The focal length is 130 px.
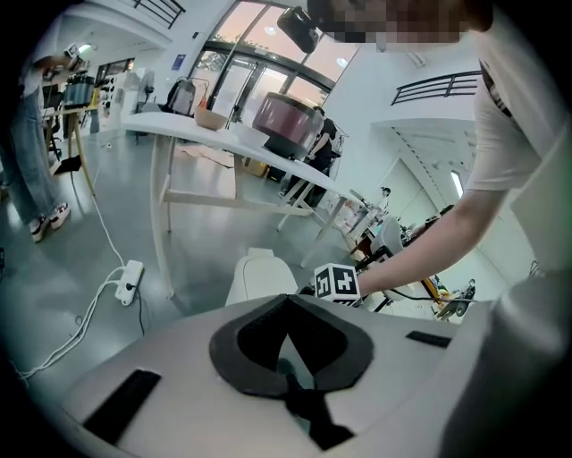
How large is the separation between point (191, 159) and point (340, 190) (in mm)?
2379

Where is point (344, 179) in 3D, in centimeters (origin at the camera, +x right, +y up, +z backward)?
(141.7, 124.3, -315.1)

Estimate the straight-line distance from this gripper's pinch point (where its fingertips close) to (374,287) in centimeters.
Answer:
24.1

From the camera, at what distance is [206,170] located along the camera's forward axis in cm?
175.0

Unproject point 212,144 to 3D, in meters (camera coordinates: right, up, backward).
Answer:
(-0.150, 0.167, -0.222)

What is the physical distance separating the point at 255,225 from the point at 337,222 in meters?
2.171

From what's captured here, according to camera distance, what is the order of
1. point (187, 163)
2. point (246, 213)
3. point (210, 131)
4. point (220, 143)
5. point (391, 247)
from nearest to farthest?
point (220, 143), point (210, 131), point (391, 247), point (246, 213), point (187, 163)

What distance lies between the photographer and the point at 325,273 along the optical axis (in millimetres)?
246

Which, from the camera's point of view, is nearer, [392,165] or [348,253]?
[348,253]

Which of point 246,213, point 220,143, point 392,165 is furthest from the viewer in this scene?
point 392,165

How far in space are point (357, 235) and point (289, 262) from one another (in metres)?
2.377

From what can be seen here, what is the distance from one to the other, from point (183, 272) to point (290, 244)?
96.3cm

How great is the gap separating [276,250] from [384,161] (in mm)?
3638

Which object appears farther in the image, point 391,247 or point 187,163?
point 187,163

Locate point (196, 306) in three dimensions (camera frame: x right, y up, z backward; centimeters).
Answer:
(-46.8, -39.6, -55.7)

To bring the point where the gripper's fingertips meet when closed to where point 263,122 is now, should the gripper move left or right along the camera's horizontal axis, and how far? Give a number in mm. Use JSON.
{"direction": "left", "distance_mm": 96}

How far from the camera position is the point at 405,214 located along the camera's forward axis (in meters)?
3.689

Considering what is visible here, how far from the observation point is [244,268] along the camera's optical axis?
42.2 cm

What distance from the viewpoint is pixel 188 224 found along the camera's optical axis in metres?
0.907

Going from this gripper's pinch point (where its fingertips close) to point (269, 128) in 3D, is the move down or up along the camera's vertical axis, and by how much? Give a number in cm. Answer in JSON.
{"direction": "up", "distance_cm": 40.2}

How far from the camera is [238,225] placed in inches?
47.15

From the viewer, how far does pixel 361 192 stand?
3344mm

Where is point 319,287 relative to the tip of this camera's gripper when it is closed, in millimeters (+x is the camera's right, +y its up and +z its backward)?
(54, -64, -143)

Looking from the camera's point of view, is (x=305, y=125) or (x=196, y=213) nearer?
(x=305, y=125)

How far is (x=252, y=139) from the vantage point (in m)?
0.302

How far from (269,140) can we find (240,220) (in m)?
0.947

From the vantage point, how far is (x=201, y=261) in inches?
29.88
